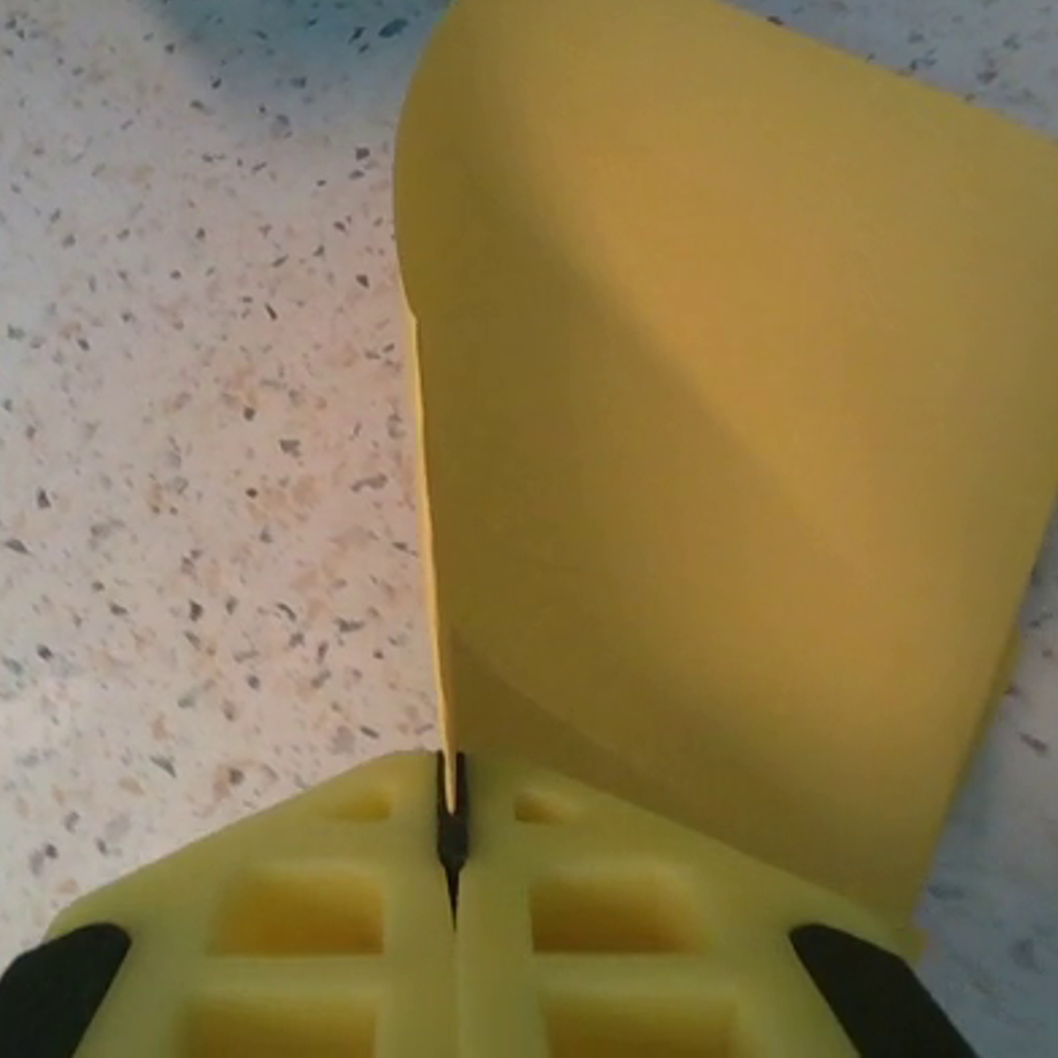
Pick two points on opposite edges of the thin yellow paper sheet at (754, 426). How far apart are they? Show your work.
Physical span ≈ 9.2 cm
Endpoints: (406, 286), (1040, 541)
Span in the image = sqrt((1040 - 406)^2 + (541 - 286)^2) = 683 px
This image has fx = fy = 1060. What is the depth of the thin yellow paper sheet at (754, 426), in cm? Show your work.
Depth = focal length * physical span / span in the image = 1060 * 9.2 / 683 = 14.3 cm
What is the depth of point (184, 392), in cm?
16.1
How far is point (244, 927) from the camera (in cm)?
6.9
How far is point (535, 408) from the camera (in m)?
0.146
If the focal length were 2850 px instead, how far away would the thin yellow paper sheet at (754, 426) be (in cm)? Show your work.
Depth = focal length * physical span / span in the image = 2850 * 9.2 / 683 = 38.4 cm
